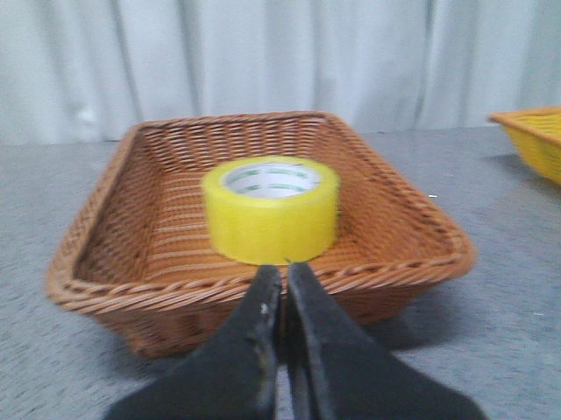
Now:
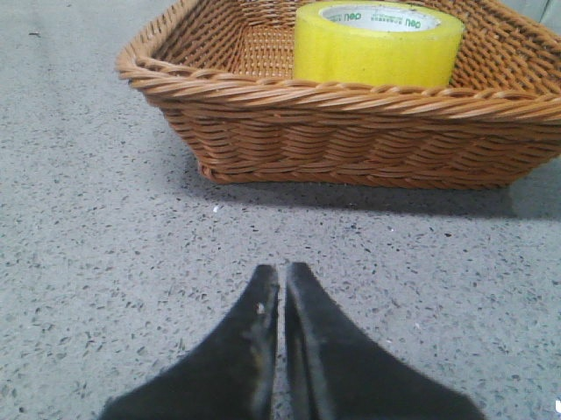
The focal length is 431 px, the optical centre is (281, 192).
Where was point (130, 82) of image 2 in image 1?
[60, 305]
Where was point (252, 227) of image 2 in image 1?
hidden
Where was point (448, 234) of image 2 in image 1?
hidden
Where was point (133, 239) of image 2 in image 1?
out of view
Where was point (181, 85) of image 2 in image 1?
[104, 304]
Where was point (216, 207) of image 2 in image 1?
hidden
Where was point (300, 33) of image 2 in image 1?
[208, 204]
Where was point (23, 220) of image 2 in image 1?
out of view
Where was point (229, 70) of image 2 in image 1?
[151, 228]
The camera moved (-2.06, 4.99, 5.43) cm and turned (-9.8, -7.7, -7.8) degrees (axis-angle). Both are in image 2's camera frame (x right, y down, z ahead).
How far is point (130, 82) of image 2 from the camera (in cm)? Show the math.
In image 1: (60, 305)
Lens distortion: small
With the camera's turn undone = (60, 305) rotated by (9.8, 7.7, 7.8) degrees = (126, 200)
Disparity in y = 200 - 82 = 118 px
Pixels from centre = 200 - 192 = 8 px
Depth = (focal length * move down - pixels from centre * move ahead) / disparity = (431 * 4.99 - 8 * 5.43) / 118 = (2150.69 - 43.44) / 118 = 2107.25 / 118 = 17.9 cm
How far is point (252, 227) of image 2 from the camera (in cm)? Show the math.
In image 1: hidden, so can't triangulate
Estimated depth ~ 20.6 cm
